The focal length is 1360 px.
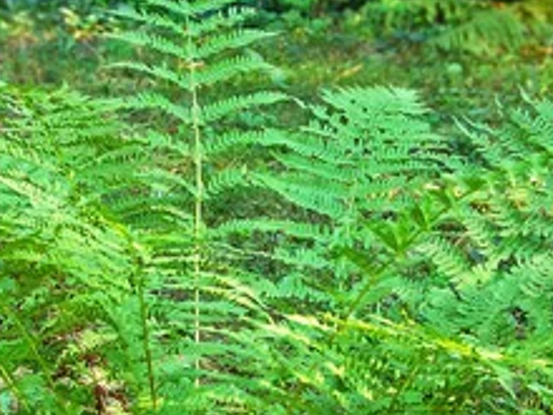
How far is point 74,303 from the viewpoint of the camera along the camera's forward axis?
8.05ft

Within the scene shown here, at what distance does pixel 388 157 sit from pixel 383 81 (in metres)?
3.13

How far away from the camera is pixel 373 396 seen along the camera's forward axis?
2517 mm

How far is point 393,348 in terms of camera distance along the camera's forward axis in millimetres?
2399

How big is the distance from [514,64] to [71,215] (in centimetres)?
438

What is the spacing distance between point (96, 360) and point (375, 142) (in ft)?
2.64

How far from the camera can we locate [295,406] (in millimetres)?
2569

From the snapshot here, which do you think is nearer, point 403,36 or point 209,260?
point 209,260

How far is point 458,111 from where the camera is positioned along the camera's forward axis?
5690 mm

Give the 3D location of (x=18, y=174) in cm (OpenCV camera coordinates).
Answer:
(-51, -6, 268)

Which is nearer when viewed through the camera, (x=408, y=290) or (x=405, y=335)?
(x=405, y=335)

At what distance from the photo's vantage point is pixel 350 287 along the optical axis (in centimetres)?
302

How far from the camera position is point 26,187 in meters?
2.49

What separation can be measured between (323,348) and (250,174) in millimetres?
642

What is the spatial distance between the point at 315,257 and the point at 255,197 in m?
1.98

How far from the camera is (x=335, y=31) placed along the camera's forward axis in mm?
7215

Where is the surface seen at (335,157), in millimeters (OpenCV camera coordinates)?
(129, -109, 3001)

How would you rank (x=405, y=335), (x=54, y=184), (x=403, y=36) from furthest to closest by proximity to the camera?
(x=403, y=36)
(x=54, y=184)
(x=405, y=335)

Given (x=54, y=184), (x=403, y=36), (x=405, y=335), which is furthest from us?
(x=403, y=36)

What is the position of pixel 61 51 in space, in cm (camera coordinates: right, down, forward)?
(-105, -76, 668)

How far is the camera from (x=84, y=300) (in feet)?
7.81

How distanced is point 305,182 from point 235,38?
0.36 metres
